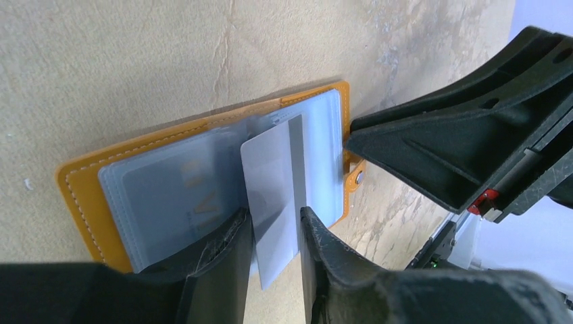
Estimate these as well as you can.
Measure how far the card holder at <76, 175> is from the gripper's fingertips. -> 8.5 centimeters
